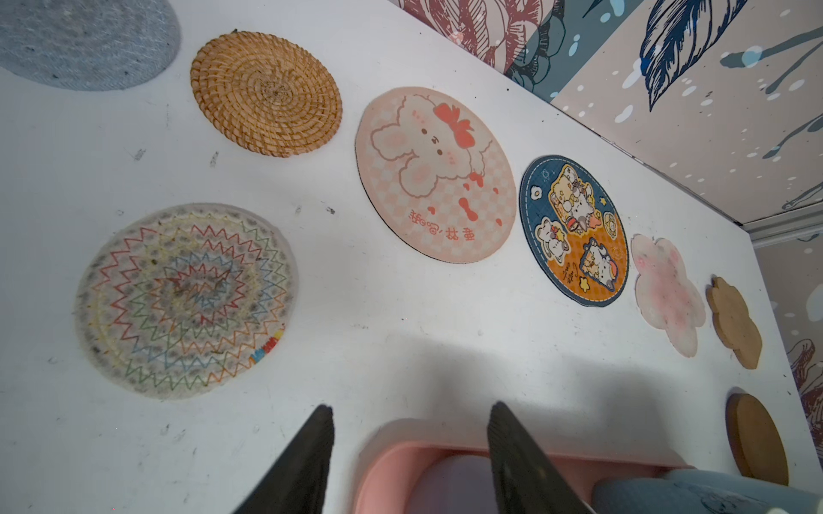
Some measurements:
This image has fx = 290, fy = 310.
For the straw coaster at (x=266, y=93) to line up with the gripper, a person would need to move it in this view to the right.
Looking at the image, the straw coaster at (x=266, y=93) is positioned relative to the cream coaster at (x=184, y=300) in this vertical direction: up.
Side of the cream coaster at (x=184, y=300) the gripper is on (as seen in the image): right
